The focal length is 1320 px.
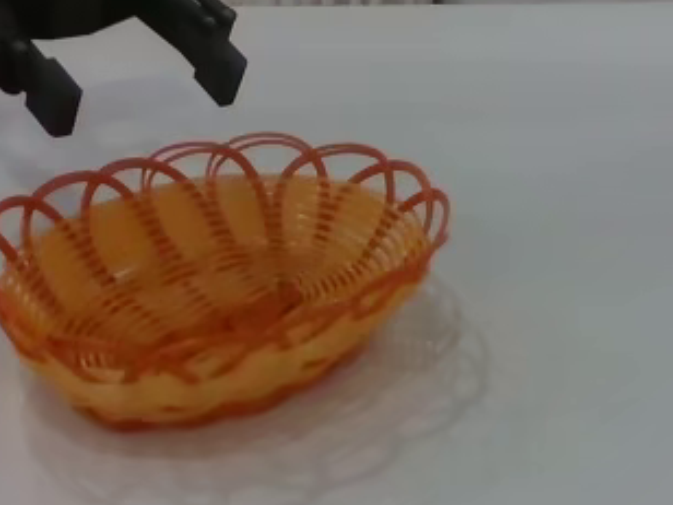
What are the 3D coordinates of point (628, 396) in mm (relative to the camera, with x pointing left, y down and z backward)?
(-101, 50, -457)

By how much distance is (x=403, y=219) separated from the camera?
18.50 inches

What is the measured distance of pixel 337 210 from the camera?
0.492 meters

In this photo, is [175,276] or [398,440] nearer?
[398,440]

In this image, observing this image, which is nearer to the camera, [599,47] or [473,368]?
[473,368]

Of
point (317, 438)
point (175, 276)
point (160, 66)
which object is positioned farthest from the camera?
point (160, 66)

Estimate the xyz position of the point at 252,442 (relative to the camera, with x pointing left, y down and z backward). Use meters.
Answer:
(0.027, 0.060, -0.417)

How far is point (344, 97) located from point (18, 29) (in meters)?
0.270

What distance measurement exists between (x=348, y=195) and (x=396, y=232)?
1.16 inches

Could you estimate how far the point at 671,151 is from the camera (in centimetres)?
66.7

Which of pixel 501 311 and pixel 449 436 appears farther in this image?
pixel 501 311

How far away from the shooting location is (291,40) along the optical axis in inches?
31.47

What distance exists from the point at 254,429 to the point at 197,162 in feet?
0.722

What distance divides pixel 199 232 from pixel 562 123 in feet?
0.881

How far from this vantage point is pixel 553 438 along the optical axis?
0.430 m

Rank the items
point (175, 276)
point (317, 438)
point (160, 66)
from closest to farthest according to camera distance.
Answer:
1. point (317, 438)
2. point (175, 276)
3. point (160, 66)

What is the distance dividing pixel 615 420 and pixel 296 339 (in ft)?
0.375

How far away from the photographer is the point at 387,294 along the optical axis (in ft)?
1.416

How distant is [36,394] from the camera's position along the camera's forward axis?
1.424 ft

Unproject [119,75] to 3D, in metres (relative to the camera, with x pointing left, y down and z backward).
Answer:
(0.118, -0.096, -0.725)

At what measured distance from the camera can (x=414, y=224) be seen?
463 mm

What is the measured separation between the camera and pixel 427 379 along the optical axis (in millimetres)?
458

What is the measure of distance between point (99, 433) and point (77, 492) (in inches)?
1.25
